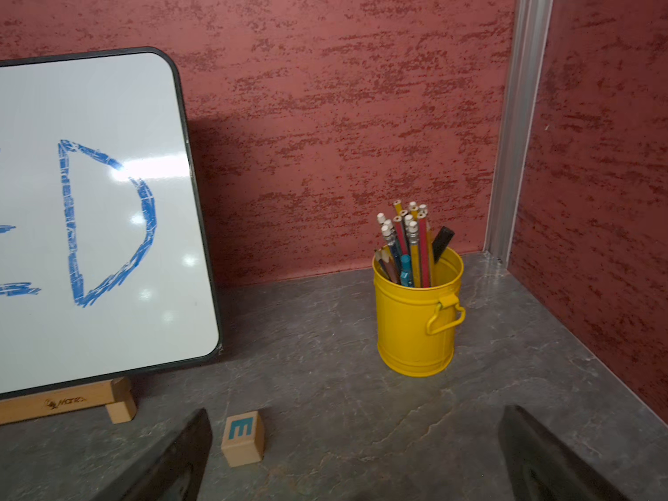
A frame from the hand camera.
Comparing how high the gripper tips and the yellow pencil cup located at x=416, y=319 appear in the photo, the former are lower.
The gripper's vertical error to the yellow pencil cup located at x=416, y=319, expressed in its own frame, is 9.3 centimeters down.
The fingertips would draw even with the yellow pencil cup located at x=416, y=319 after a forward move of 17.4 centimeters.
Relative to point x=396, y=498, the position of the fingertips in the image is higher.
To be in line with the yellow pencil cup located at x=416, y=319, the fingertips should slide 6.2 centimeters right.
